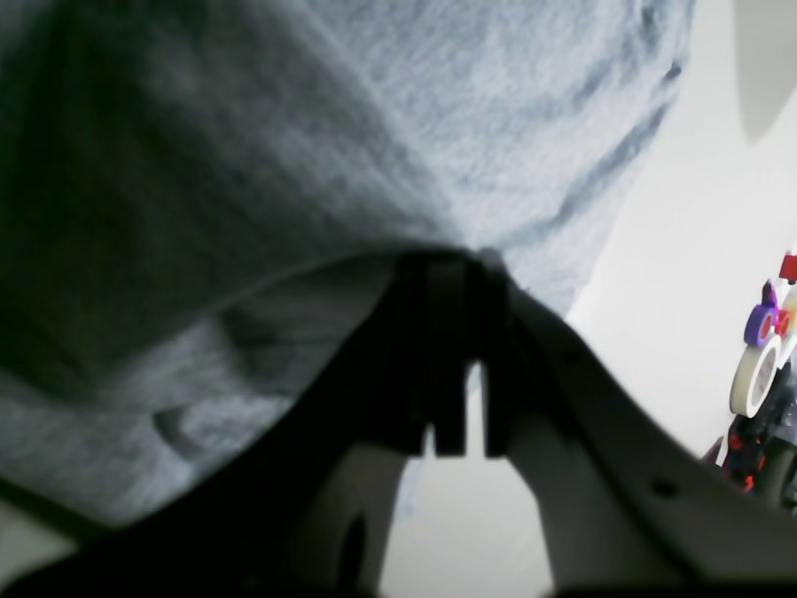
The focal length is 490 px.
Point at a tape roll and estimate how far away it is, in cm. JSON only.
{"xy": [756, 369], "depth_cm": 61.7}
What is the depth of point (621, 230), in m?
0.328
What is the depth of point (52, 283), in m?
0.111
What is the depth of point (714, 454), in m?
0.655
